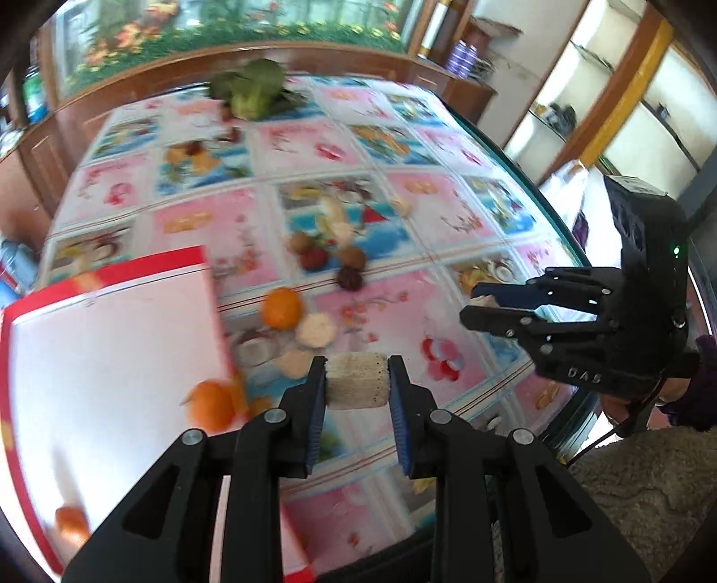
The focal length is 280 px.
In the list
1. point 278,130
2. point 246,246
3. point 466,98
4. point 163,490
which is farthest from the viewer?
point 466,98

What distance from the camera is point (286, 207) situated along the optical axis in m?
0.270

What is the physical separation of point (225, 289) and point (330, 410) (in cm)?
12.9

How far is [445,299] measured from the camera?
10.21 inches

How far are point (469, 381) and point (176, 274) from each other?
0.272 metres

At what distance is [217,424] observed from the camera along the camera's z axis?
0.452 feet

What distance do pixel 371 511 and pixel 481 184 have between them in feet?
1.518

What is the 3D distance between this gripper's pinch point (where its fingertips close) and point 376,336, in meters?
0.095

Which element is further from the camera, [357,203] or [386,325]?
[357,203]

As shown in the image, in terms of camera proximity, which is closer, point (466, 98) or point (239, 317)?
point (239, 317)

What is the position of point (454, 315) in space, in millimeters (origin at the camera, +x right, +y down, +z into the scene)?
(95, 19, 253)

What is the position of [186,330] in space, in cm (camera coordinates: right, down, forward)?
(-13.0, 2.7, 18.3)

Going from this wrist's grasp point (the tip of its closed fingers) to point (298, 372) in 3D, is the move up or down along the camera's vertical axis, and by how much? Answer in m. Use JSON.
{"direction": "down", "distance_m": 0.022}

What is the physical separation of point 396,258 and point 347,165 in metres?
0.153

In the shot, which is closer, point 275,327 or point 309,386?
point 309,386

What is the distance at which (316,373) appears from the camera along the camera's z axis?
10.3cm

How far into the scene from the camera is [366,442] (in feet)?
0.587

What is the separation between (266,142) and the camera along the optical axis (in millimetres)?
323

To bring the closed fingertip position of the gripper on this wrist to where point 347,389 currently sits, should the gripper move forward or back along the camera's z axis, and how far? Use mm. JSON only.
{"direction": "back", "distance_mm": 23}

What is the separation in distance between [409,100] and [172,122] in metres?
0.493

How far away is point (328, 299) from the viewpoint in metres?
0.231

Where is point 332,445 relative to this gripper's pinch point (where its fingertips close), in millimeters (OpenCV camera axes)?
(-16, 71, 43)

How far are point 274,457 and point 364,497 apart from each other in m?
0.138

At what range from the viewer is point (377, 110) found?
45.2 centimetres

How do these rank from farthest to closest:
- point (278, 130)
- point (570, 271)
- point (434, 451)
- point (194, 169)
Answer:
point (278, 130), point (194, 169), point (570, 271), point (434, 451)

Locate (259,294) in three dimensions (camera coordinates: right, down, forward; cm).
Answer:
(-7.9, -0.1, 21.9)

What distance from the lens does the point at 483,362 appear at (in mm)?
233
